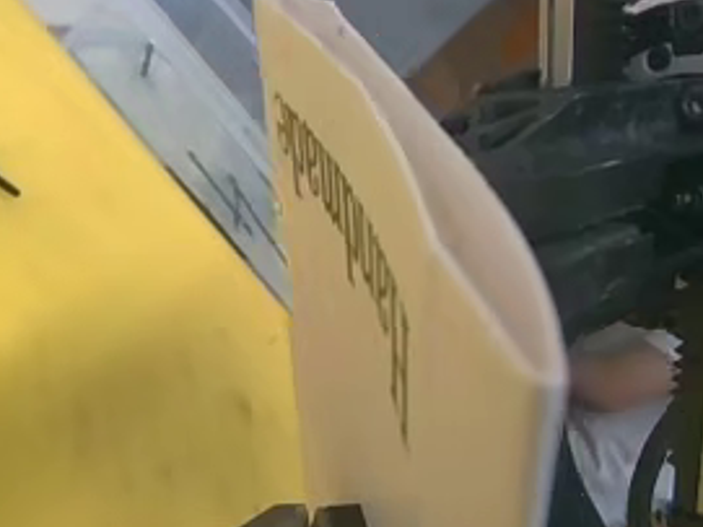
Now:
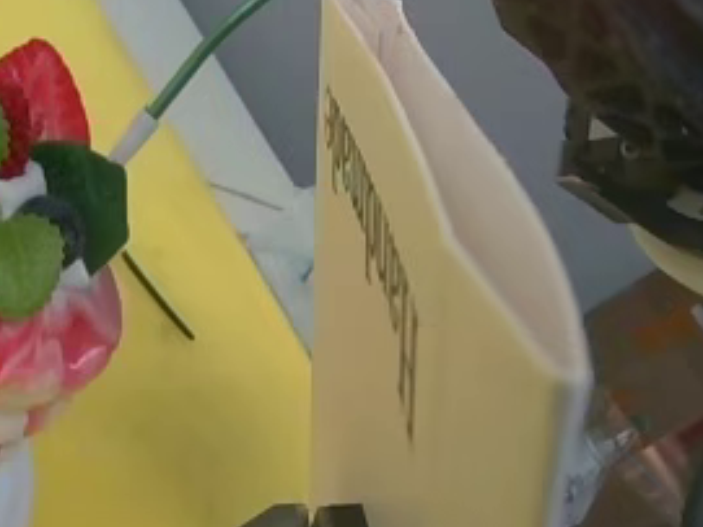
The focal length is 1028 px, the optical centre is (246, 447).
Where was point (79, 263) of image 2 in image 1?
out of view
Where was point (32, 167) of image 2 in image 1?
out of view
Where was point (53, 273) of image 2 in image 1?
out of view
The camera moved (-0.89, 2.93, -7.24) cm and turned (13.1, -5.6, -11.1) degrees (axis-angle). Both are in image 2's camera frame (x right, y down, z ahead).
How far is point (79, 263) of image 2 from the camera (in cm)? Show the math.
Same point in image 1: out of view, so can't triangulate
Depth by eye ≈ 20.4 cm
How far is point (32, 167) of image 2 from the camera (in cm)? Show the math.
Same point in image 1: out of view, so can't triangulate
Depth by eye ≈ 19.7 cm
